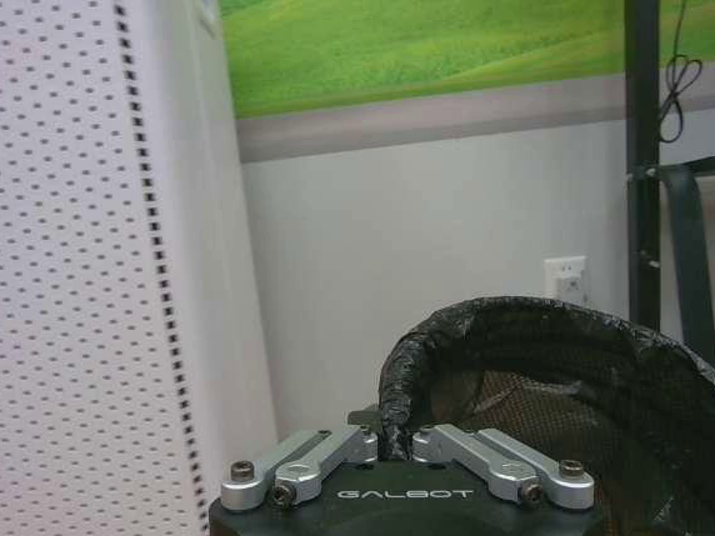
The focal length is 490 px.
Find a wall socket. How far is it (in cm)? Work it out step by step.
Position in the image: (566, 274)
Opposite edges: (545, 281), (586, 281)
Apparent size = 586 - 545 = 41 px
Physical size ≈ 8.0 cm
Distance from the camera = focal length · physical size / apparent size = 490 · 8.0 / 41 = 95.6 cm
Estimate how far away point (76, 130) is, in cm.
45.3
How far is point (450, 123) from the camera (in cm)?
95.5
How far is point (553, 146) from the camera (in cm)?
95.7
